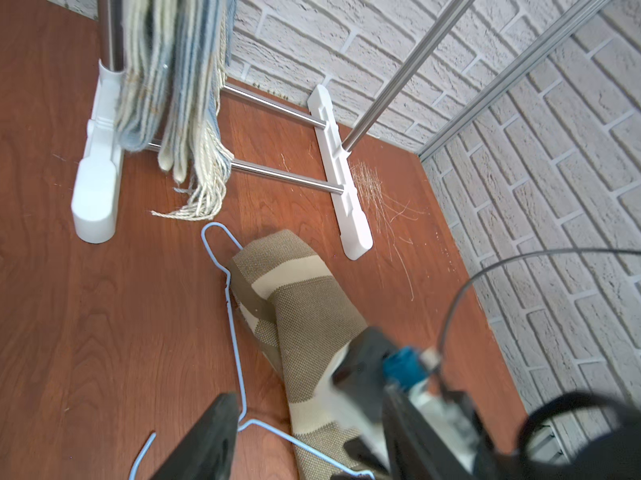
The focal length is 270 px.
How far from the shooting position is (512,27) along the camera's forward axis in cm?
60.5

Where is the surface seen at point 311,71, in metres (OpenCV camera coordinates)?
(-0.020, -0.340, 0.590)

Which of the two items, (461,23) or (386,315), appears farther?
(461,23)

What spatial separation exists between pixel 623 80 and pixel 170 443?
901 millimetres

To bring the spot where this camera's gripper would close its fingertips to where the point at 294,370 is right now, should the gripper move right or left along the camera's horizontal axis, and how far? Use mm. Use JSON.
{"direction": "left", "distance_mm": 27}

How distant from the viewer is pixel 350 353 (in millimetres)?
150

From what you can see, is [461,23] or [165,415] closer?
[165,415]

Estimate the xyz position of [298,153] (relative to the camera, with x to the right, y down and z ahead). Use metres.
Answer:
(-0.044, -0.157, 0.528)

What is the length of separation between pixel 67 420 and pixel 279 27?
60.5cm

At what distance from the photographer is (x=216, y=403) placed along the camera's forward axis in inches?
3.23

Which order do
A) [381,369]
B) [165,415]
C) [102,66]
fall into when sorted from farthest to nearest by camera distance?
[102,66], [165,415], [381,369]

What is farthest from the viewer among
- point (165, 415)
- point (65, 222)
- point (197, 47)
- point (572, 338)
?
point (572, 338)

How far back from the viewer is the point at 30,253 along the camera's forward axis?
0.814ft

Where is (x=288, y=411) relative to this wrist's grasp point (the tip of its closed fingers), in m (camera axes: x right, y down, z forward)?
(-0.035, 0.136, 0.217)

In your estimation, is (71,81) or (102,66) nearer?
(102,66)

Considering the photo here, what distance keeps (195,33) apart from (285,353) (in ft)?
0.909

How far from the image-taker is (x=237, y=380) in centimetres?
29.7

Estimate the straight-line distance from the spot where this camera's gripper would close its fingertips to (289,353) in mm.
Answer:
217

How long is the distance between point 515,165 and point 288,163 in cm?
56.0

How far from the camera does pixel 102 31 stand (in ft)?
0.940

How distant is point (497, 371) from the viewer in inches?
22.38

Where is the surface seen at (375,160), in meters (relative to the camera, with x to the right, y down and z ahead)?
(0.134, -0.184, 0.680)

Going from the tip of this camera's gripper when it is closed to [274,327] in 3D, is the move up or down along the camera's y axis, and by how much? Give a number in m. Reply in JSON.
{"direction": "down", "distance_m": 0.046}

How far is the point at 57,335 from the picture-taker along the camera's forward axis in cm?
23.3

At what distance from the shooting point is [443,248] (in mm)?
670

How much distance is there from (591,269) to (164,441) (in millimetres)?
756

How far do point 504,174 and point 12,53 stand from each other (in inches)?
35.84
